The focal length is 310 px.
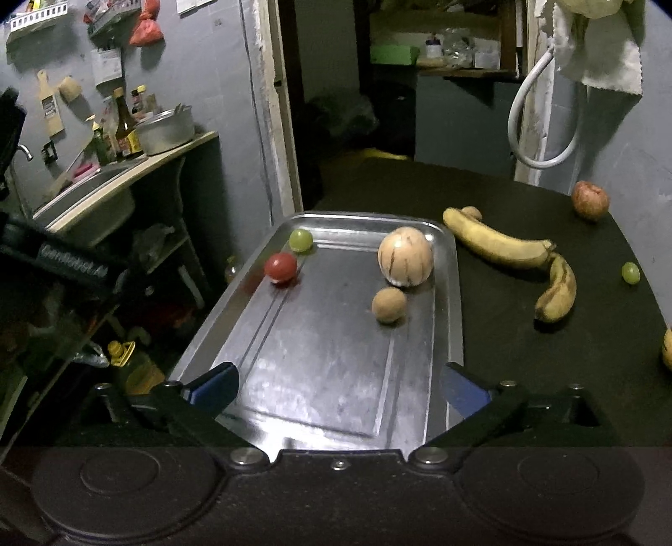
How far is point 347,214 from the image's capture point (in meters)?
0.371

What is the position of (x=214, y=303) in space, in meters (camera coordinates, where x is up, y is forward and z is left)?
(-0.070, 1.378, 0.583)

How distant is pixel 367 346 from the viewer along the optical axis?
246mm

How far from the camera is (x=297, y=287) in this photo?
0.994 ft

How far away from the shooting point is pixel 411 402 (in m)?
0.205

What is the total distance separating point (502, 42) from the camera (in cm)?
121.8

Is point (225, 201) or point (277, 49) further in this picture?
point (225, 201)

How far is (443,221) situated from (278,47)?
79.1 cm

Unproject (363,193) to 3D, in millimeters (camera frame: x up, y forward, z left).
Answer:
(138, 445, -33)

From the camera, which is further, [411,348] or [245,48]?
[245,48]

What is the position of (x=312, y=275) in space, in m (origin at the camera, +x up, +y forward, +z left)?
(0.013, 0.315, 0.028)

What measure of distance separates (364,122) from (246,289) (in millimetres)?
1565

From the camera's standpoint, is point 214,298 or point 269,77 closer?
point 269,77

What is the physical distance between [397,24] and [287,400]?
2186 millimetres

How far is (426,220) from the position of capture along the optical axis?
13.84 inches

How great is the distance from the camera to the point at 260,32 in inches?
25.94

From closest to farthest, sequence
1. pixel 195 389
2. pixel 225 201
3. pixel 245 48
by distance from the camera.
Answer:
1. pixel 195 389
2. pixel 245 48
3. pixel 225 201

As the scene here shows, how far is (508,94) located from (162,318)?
5.096 feet

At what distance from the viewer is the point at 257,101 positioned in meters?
0.815

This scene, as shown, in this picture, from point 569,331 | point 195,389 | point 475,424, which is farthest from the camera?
point 569,331

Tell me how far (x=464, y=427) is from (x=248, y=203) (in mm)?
1137

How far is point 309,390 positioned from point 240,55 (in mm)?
960

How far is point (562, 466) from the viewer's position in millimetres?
43
